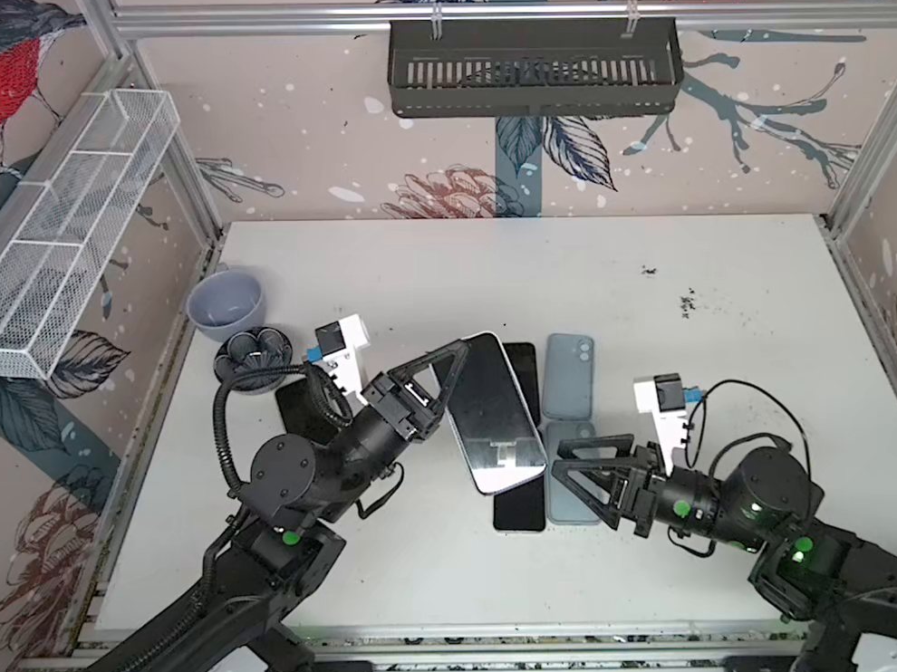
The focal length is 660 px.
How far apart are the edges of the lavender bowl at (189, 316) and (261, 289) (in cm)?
11.8
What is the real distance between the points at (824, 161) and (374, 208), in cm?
84.2
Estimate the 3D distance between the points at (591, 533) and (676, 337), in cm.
36.4
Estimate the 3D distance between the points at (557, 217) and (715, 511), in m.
0.75
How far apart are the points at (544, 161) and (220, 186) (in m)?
0.60
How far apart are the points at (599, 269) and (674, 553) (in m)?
0.50
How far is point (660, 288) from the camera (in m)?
1.16
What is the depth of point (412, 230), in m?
1.28
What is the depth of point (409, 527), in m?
0.88
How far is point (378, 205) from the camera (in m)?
1.27
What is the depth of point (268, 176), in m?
1.23
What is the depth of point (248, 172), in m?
1.21
